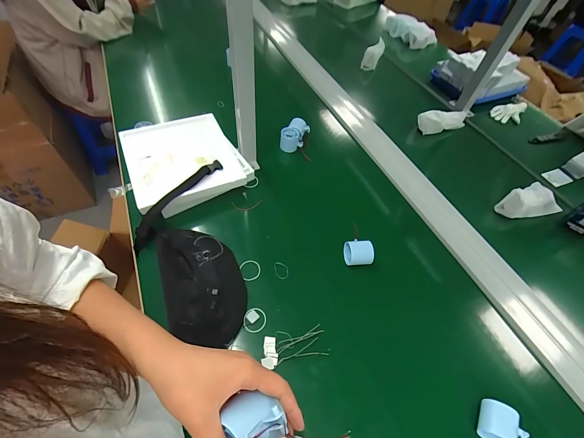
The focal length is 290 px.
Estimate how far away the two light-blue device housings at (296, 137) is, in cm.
88.0
